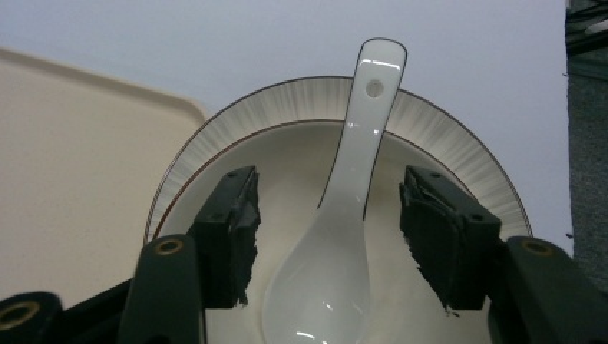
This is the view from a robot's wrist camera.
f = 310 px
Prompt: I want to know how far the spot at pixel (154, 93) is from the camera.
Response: approximately 8.3 in

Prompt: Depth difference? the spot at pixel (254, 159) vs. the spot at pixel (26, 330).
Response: approximately 2.8 in

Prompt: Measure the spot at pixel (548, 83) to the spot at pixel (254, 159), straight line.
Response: approximately 8.9 in

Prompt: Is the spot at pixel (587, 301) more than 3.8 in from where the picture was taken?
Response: no

